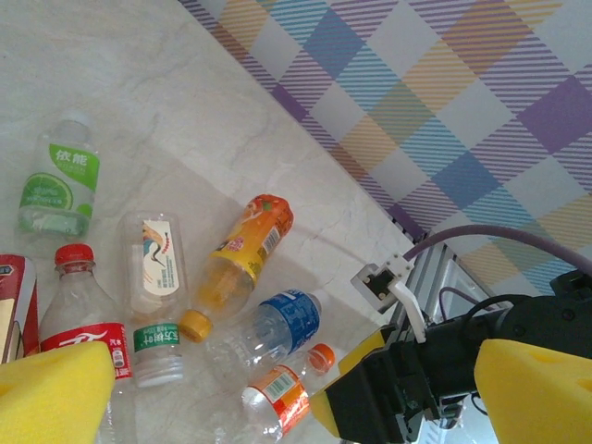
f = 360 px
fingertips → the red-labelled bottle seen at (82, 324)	10.1 inches
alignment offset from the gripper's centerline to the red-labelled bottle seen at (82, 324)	left 6.5 inches; down 4.9 inches
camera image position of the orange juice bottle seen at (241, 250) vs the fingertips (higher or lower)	higher
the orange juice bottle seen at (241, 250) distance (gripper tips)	12.3 inches
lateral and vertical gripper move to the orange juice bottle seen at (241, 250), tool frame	left 2.1 inches; down 5.1 inches
